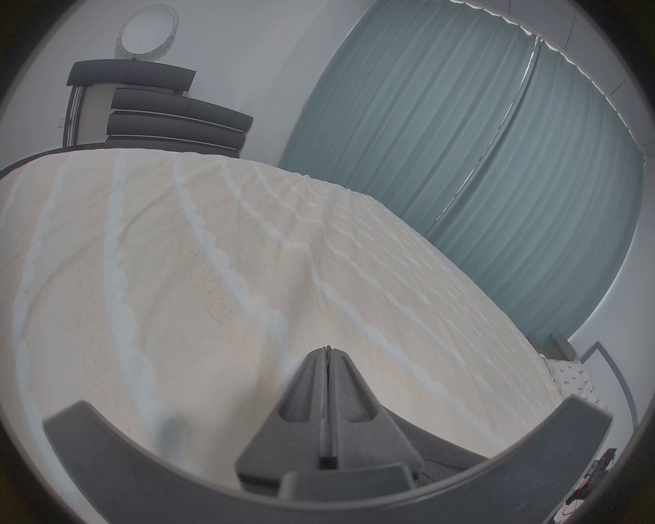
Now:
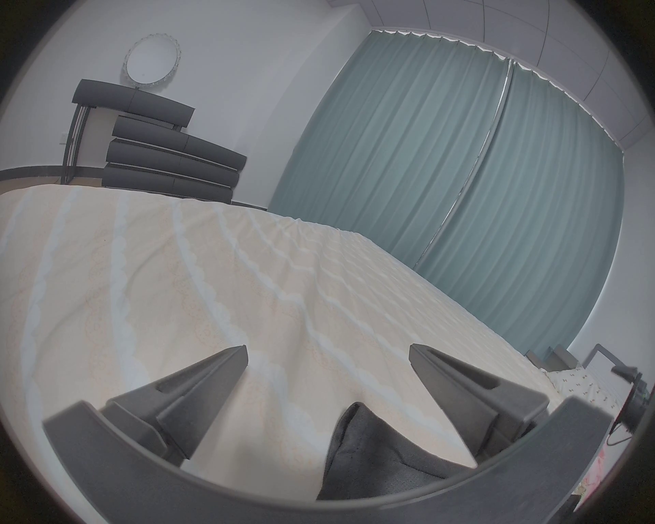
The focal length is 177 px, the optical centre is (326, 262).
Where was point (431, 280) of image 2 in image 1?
[441, 249]
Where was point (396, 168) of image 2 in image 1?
[412, 131]
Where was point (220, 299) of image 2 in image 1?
[220, 244]
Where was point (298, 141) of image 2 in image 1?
[307, 100]
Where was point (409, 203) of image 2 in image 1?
[424, 168]
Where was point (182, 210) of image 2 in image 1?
[183, 163]
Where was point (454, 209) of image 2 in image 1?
[471, 178]
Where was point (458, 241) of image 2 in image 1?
[472, 212]
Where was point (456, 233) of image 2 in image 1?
[471, 203]
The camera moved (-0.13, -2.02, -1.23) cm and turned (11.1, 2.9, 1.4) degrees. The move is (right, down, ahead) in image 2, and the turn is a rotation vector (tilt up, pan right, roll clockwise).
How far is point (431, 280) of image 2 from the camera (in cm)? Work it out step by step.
Same point in image 1: (441, 249)
Lens distortion: too large to triangulate
Depth ≈ 122.6 cm
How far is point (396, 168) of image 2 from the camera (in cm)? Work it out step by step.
Same point in image 1: (412, 131)
Lens distortion: too large to triangulate
Depth ≈ 129.8 cm
